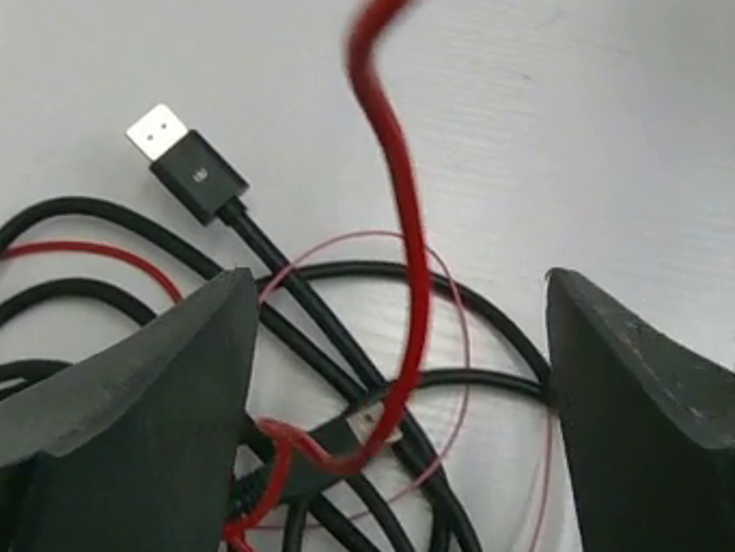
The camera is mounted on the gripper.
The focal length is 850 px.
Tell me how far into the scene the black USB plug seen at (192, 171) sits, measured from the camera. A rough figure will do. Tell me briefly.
Estimated at 269 millimeters.

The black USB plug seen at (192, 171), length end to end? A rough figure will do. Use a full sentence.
I'd put the black USB plug seen at (192, 171) at 41 millimeters.

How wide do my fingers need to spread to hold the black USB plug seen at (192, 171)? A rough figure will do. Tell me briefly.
The black USB plug seen at (192, 171): about 19 millimeters.

